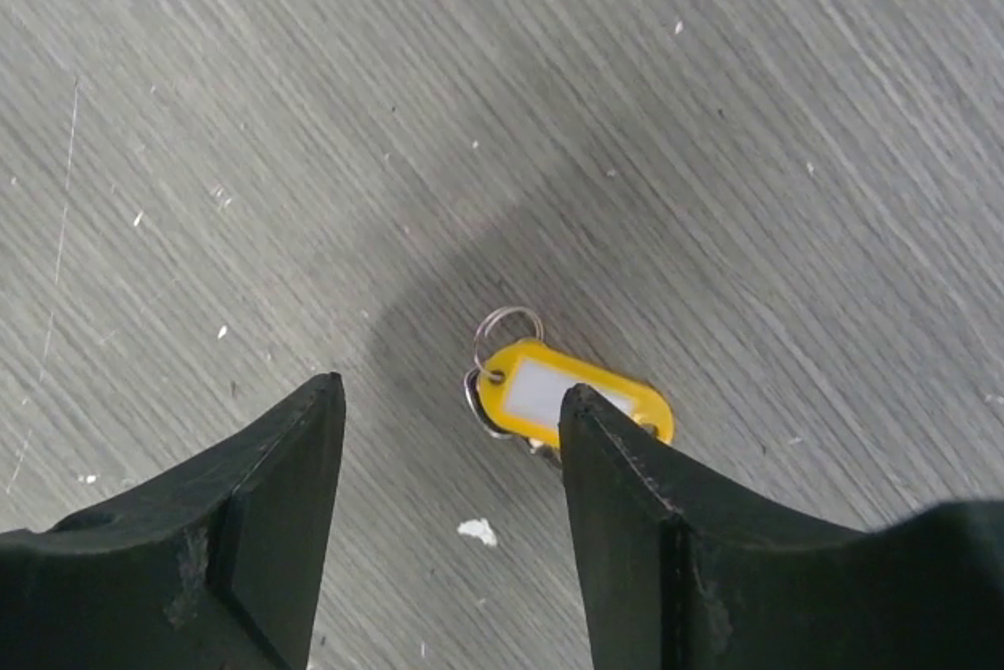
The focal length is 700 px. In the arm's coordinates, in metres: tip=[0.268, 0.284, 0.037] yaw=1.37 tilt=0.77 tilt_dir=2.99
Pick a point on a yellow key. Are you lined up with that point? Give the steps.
Yellow key: pixel (534, 388)
Going straight down, the gripper lands at: (454, 377)
Offset right in the image ≈ 0.020 m
Offset up in the image ≈ -0.002 m
Image right, in the arm's axes = (cos(yaw), sin(yaw)) = (cos(1.37), sin(1.37)) = (0.199, 0.980)
Image up, in the arm's axes = (-sin(yaw), cos(yaw)) = (-0.980, 0.199)
Move = offset right · image right + offset up · image up = 0.020 · (0.199, 0.980) + (-0.002) · (-0.980, 0.199) = (0.006, 0.019) m
Goal = tip + move = (0.268, 0.284) + (0.006, 0.019) = (0.274, 0.303) m
Length of the move = √(0.006² + 0.019²) = 0.01992 m
Lined up (within 0.02 m)? 0.01992 < 0.02, so yes
